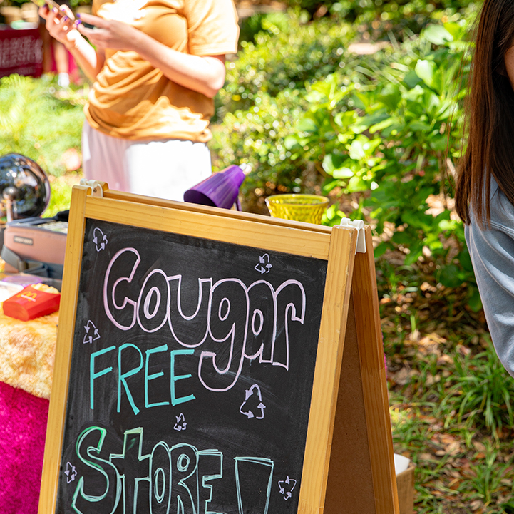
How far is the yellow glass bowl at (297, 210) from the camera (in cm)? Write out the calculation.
Edge pixels: (265, 201), (325, 209)
Actual size ≈ 15.7 cm
Apparent size = √((325 − 265)² + (209 − 201)²) = 61 px
Focal length ≈ 810 px
Depth = focal length × actual size / apparent size = 810 × 15.7 / 61 = 208.5 cm
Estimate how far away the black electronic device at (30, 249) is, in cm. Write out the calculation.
Edge pixels: (61, 212), (61, 280)
Actual size ≈ 20.4 cm
Apparent size = 280 − 212 = 68 px
Depth = focal length × actual size / apparent size = 810 × 20.4 / 68 = 243.0 cm
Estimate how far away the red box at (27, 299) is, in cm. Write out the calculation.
Edge pixels: (3, 311), (60, 293)
Actual size ≈ 15.6 cm
Apparent size = √((60 − 3)² + (311 − 293)²) = 60 px
Depth = focal length × actual size / apparent size = 810 × 15.6 / 60 = 210.6 cm
